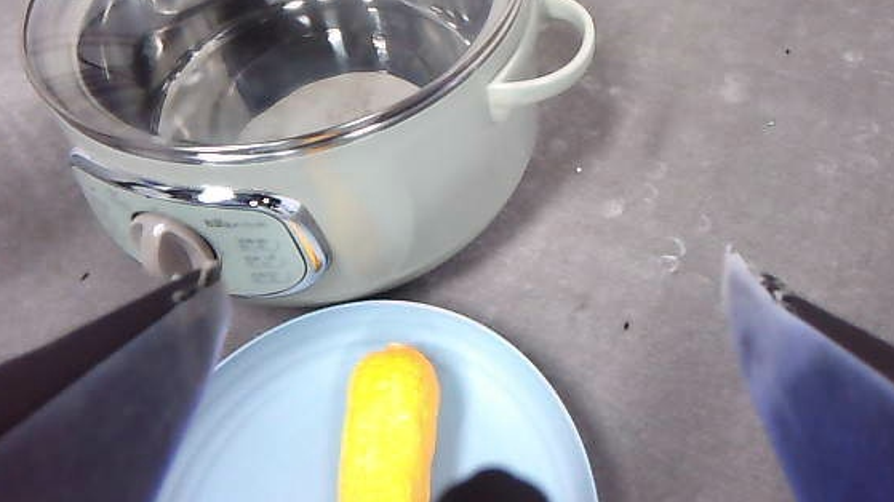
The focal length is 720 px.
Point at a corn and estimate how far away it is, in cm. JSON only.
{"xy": [389, 443], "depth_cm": 30.7}
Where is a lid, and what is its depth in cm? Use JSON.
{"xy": [207, 50], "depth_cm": 43.7}
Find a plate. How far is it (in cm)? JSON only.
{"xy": [253, 466], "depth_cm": 32.9}
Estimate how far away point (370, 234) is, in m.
0.325
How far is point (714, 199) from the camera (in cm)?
41.1
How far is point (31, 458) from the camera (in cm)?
7.6
